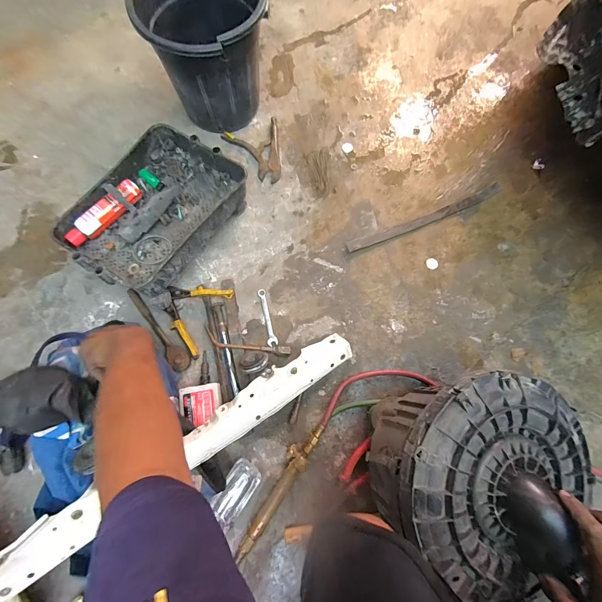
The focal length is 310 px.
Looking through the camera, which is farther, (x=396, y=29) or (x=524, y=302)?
(x=396, y=29)

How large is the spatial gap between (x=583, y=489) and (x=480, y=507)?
195mm

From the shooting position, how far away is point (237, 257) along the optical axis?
81.7 centimetres

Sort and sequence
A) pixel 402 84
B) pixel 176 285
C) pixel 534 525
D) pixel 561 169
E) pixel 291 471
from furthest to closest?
pixel 402 84, pixel 561 169, pixel 176 285, pixel 291 471, pixel 534 525

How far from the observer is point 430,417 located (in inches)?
17.55

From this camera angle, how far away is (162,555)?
0.688 feet

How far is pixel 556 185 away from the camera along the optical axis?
87.7 centimetres

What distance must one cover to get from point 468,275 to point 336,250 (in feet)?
1.138

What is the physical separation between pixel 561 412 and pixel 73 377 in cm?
77.6

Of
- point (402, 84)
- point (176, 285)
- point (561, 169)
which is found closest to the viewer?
point (176, 285)

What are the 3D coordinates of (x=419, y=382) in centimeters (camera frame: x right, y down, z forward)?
(27.9, 19.2, 73.0)

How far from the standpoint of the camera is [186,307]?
2.533 feet

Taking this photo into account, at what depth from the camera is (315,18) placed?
103.9 centimetres

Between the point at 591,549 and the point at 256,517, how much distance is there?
53.8 centimetres

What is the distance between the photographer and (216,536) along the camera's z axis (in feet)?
0.841

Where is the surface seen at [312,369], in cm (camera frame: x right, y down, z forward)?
(2.7, 15.5, 69.9)

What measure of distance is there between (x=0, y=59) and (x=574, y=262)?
5.852 ft

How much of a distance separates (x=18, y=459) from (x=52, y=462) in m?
0.169

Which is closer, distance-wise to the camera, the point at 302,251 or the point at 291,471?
the point at 291,471

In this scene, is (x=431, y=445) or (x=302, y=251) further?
(x=302, y=251)

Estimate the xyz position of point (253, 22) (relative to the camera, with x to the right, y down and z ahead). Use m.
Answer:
(-0.104, -0.614, 0.682)

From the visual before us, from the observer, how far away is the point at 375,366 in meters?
0.741

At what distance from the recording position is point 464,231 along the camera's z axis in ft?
2.751
